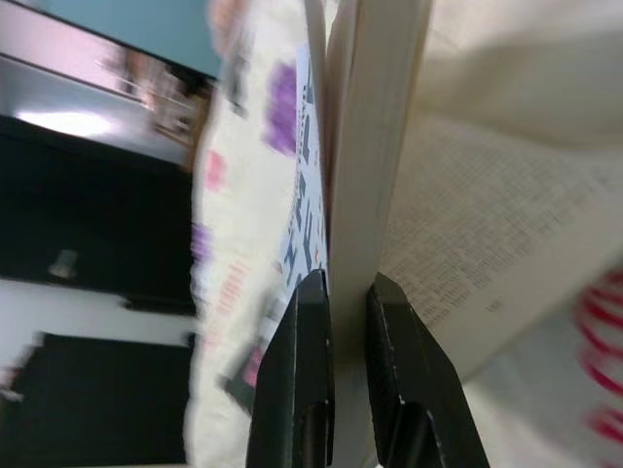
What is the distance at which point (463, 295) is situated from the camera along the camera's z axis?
11.7cm

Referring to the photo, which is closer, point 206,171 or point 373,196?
point 373,196

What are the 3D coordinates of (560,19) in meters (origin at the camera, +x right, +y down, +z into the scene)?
(0.092, -0.079, 0.148)

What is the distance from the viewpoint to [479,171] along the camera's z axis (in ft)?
0.45

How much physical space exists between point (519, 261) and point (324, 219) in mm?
68

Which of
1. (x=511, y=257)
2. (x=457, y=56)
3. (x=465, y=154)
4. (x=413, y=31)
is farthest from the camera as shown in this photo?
(x=457, y=56)

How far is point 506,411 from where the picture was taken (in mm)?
141

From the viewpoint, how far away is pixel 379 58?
0.08 m

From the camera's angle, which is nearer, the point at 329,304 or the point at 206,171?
the point at 329,304

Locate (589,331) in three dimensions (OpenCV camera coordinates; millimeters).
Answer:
(83, 29, 119)

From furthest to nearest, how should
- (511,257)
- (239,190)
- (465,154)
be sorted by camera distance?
1. (239,190)
2. (465,154)
3. (511,257)

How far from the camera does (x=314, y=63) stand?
0.322 ft

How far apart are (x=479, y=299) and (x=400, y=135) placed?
0.06 m

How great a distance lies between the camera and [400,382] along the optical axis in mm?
69

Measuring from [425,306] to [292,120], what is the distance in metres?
0.35

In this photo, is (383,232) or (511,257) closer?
(383,232)

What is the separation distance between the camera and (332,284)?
3.46 inches

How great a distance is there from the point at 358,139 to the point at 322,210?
0.057 feet

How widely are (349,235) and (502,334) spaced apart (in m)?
0.06

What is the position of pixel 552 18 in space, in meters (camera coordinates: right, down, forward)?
(0.091, -0.082, 0.151)

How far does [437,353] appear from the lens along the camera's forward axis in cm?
7.4

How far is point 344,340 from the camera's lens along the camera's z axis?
90 mm

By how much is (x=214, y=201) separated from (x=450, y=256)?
2.014ft
